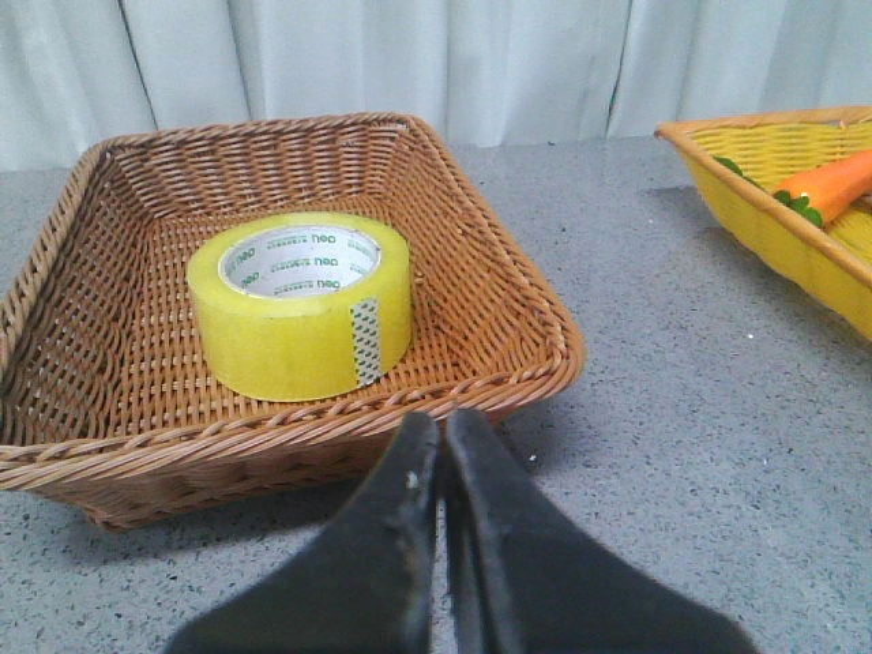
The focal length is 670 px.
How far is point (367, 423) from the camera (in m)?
0.241
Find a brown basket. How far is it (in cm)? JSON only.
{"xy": [86, 391], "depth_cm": 31.5}
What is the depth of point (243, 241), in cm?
35.7
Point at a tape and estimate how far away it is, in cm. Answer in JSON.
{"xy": [294, 333], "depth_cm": 29.6}
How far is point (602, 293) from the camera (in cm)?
43.5
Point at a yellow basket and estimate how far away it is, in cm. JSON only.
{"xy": [770, 146], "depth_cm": 52.2}
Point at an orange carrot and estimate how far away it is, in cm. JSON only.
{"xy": [834, 184], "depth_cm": 47.1}
